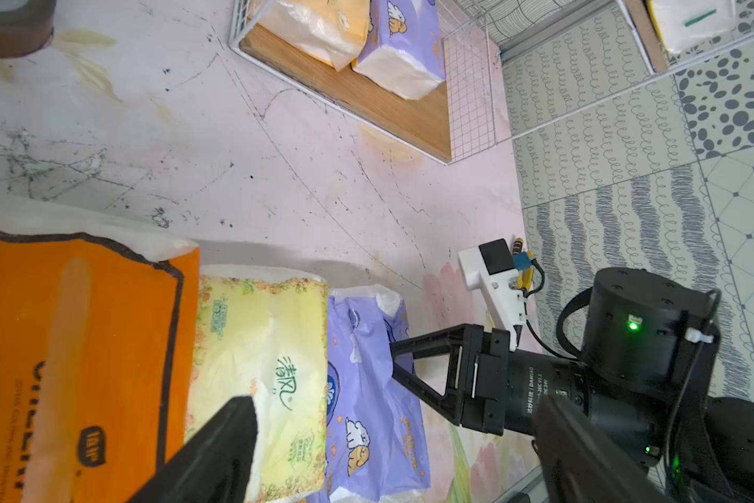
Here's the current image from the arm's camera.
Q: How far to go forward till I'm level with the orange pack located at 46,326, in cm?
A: 3.0 cm
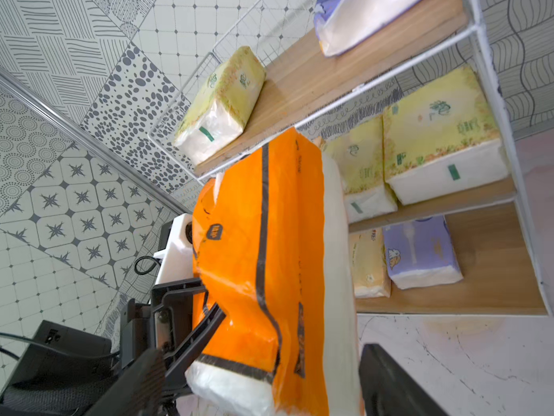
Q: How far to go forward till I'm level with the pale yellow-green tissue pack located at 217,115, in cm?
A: 22.4 cm
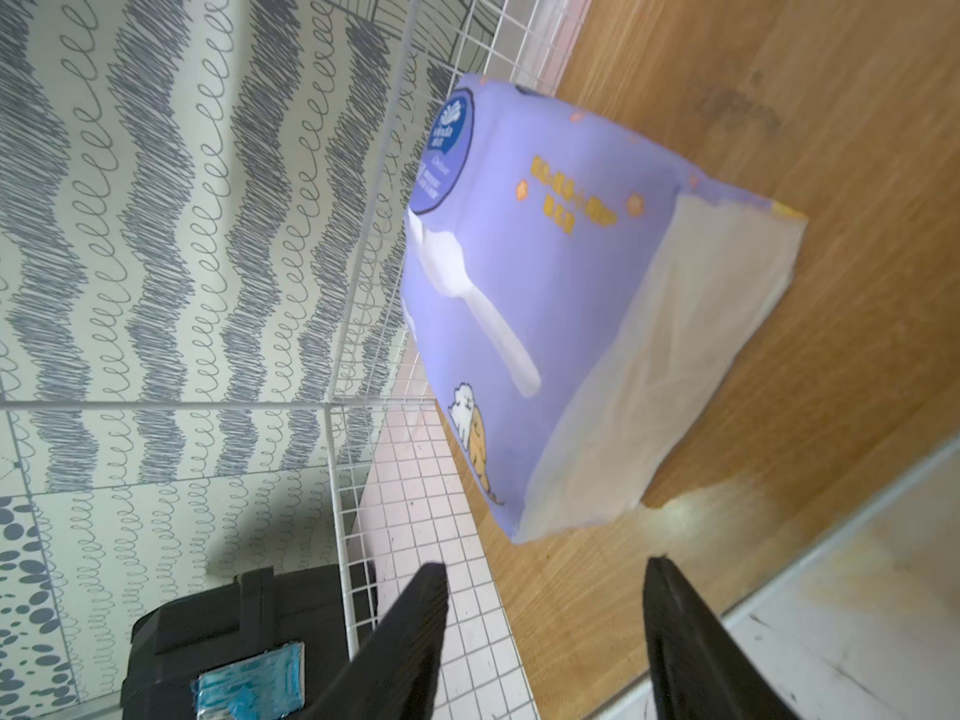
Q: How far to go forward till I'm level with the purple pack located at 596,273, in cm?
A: 2.0 cm
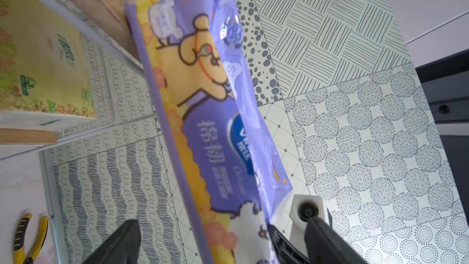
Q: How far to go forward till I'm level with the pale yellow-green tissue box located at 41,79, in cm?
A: 10.1 cm
